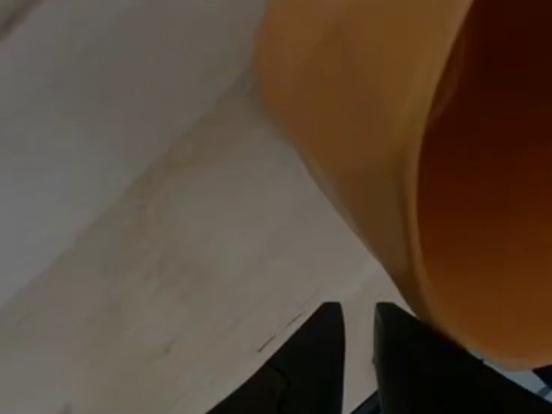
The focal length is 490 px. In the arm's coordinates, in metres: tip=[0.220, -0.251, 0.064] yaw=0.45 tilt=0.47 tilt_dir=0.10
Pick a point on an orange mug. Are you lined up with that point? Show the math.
Orange mug: at (533, 116)
Going straight down, the gripper lands at: (250, 203)
Offset right in the image ≈ 0.077 m
Offset up in the image ≈ 0.033 m
Image right, in the arm's axes = (cos(yaw), sin(yaw)) = (cos(0.45), sin(0.45)) = (0.900, 0.435)
Image up, in the arm's axes = (-sin(yaw), cos(yaw)) = (-0.435, 0.900)
Move = offset right · image right + offset up · image up = 0.077 · (0.900, 0.435) + 0.033 · (-0.435, 0.900) = (0.055, 0.063) m
New position = tip + move = (0.220, -0.251) + (0.055, 0.063) = (0.275, -0.188) m
Distance to move = √(0.055² + 0.063²) = 0.084 m
Lined up (within 0.02 m)? 0.084 ≥ 0.02, so no
